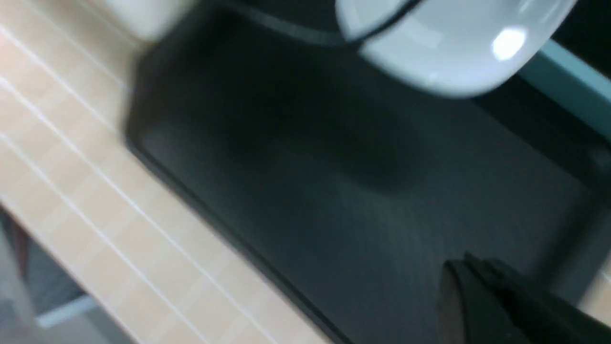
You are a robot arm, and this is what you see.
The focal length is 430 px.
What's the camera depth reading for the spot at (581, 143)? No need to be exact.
41 cm
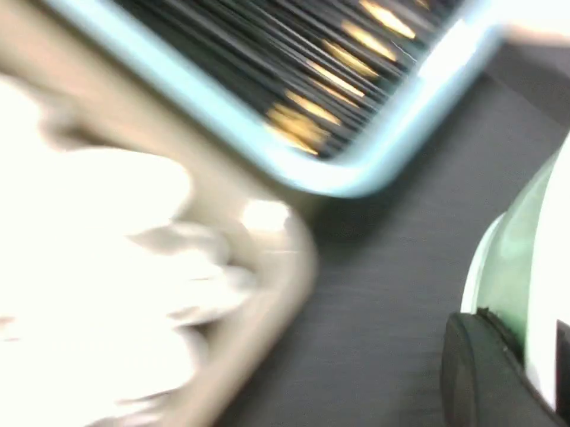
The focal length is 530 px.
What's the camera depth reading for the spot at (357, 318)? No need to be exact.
33 cm
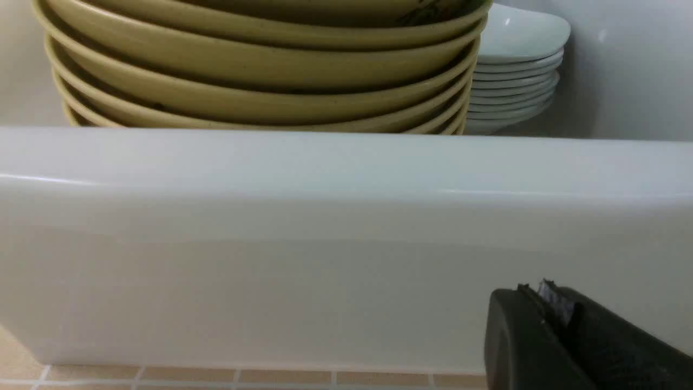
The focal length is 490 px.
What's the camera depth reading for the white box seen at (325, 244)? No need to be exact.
14 cm
